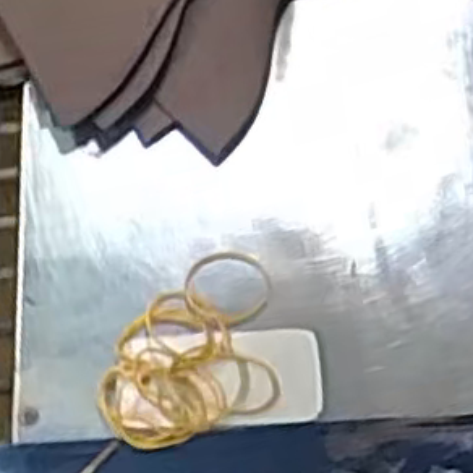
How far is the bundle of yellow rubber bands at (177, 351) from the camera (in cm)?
53.4
